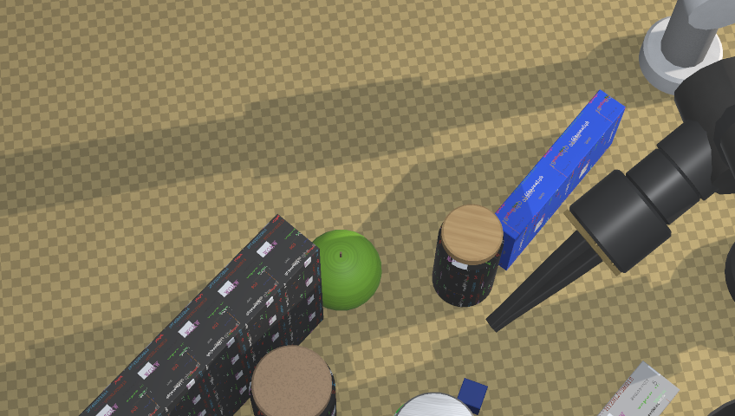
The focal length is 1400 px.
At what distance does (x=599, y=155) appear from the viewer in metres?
1.529

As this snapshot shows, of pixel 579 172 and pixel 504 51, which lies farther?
pixel 504 51

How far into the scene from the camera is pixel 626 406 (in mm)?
1391

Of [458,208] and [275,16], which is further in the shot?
[275,16]

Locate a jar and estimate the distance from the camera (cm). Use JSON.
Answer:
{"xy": [467, 255], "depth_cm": 135.2}

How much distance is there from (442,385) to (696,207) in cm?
34.6

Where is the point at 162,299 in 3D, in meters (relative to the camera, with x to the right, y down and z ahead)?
(-0.217, 0.097, 1.474)

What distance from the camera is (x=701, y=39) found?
4.907 ft

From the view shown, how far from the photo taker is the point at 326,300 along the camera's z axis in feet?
4.665

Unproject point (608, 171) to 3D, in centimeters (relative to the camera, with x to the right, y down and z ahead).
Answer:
(26.5, -4.1, 153.9)

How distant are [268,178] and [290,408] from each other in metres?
0.335

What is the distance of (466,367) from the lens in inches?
57.02

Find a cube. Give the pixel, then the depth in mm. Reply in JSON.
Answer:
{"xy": [472, 394], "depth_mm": 1410}

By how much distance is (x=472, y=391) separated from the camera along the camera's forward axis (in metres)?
1.412

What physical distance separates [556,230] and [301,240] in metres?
0.348

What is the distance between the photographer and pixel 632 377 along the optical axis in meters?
1.403

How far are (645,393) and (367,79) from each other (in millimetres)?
471

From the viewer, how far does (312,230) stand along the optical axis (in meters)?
1.507

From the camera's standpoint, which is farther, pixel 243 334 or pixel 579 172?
pixel 579 172
